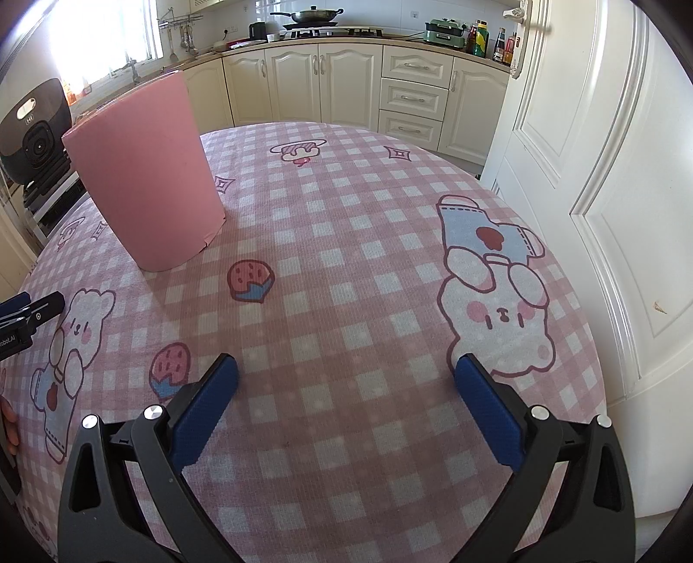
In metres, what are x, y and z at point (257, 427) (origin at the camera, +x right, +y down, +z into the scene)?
(-0.036, 0.060, 0.094)

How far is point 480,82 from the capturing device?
1.02m

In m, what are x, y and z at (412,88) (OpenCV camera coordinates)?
(0.381, -1.117, 1.212)

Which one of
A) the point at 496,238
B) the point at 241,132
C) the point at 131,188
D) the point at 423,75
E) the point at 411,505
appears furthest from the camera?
the point at 423,75

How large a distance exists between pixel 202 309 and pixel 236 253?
0.04 m

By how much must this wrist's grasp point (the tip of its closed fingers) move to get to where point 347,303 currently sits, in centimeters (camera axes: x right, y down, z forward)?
(-0.1, -2.6, 0.1)

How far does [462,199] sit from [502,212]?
0.03 m

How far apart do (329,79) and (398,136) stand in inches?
22.93

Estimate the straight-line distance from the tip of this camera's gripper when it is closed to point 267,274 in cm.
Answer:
6.0

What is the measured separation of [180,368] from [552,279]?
0.22 metres

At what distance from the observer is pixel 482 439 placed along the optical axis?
0.09 m

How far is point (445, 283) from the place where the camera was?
0.448 ft

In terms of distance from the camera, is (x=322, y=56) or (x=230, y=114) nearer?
(x=322, y=56)

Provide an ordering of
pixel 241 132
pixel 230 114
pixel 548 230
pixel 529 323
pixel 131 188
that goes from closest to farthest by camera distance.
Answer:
pixel 131 188, pixel 529 323, pixel 241 132, pixel 548 230, pixel 230 114

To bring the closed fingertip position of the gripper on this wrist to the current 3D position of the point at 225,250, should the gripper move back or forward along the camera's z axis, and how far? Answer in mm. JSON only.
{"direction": "forward", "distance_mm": 22}

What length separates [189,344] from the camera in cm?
11.5

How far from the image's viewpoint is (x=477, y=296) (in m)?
0.13

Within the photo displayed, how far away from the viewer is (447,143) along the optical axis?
1.42 meters

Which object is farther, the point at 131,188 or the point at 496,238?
the point at 496,238

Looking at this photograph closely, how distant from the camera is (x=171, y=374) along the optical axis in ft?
0.34

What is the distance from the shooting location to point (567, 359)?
0.10 m

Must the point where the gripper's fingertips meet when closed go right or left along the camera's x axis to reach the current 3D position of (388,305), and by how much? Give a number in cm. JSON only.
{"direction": "right", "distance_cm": 1.9}

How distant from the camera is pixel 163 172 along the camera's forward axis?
105mm

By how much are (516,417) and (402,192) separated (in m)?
0.16

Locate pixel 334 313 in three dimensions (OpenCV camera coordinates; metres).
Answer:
(-0.005, 0.015, 0.127)

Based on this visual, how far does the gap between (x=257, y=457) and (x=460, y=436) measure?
0.273ft

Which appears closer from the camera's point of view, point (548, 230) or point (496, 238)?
point (496, 238)
